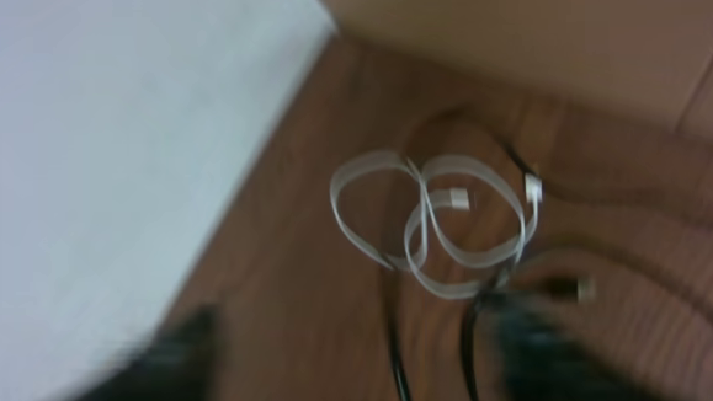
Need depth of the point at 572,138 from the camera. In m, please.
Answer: That's 0.374 m.
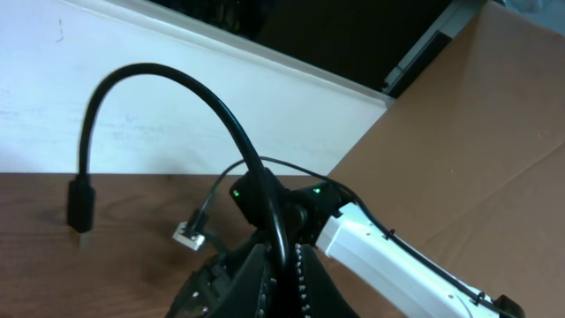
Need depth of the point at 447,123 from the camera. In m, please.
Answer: That's 0.857 m.
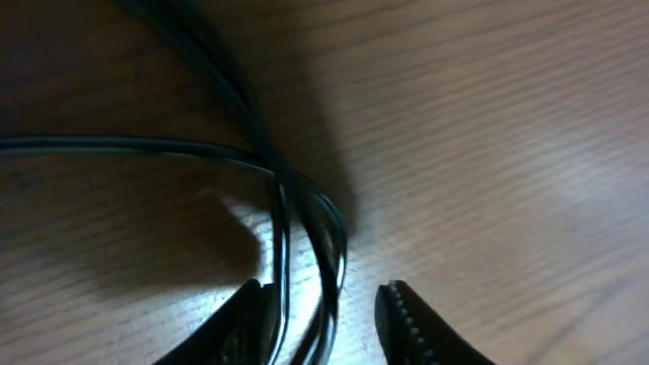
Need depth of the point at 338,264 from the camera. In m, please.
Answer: That's 0.110 m.
